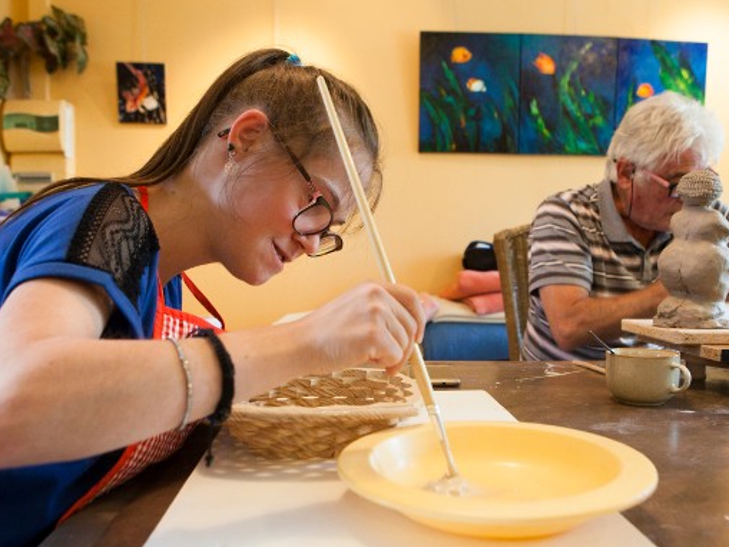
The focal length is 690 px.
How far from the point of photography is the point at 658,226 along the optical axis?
6.51 ft

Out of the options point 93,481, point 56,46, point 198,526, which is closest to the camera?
point 198,526

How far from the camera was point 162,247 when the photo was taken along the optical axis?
3.42 feet

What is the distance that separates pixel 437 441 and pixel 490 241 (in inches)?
140

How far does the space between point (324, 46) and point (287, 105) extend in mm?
3395

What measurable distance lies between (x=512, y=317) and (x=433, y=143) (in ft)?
6.63

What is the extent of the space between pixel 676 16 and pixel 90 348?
4484 mm

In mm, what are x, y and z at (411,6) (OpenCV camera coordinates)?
(288, -1614, 4147)

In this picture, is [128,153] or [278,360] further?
[128,153]

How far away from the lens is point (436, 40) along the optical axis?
4.07 meters

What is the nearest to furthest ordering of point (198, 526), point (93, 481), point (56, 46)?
point (198, 526) < point (93, 481) < point (56, 46)

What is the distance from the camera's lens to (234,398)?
667mm

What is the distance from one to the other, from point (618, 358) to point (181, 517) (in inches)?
30.4

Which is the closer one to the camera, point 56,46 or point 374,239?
point 374,239

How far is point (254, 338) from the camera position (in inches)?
27.3

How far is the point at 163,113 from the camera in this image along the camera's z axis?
4176 millimetres

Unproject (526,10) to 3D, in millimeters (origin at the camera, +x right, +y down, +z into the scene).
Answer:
(984, -1596, 4138)

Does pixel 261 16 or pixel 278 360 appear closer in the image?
pixel 278 360

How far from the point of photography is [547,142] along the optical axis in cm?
414

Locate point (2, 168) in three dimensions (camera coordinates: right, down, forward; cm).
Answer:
(-198, -58, 384)

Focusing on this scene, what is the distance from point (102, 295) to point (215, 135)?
0.37m

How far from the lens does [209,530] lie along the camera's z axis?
634mm

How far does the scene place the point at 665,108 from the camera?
194cm
